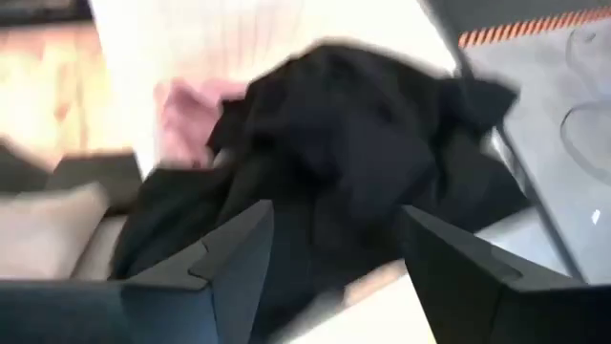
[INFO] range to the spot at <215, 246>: 7.2 cm.
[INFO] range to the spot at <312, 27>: 36.6 cm.
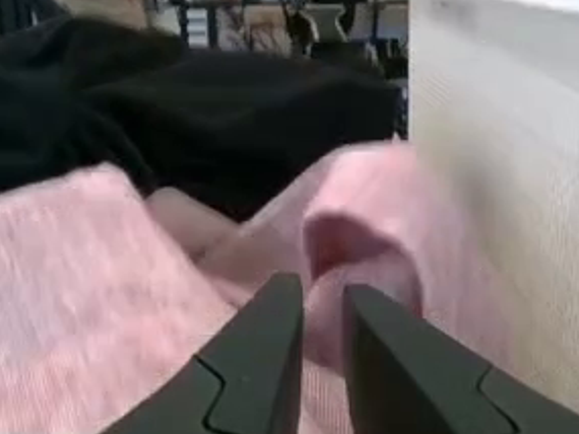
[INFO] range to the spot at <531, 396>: 6.8 cm.
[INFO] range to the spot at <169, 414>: 6.2 cm.
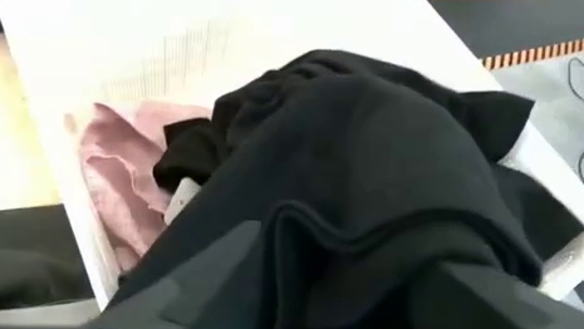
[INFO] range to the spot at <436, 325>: 8.1 cm.
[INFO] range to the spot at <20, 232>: 36.0 cm.
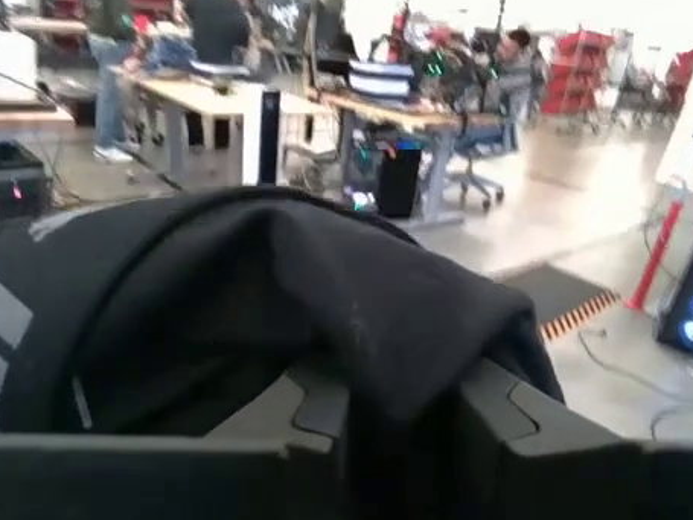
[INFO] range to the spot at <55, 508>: 3.5 cm.
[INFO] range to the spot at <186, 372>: 10.2 cm.
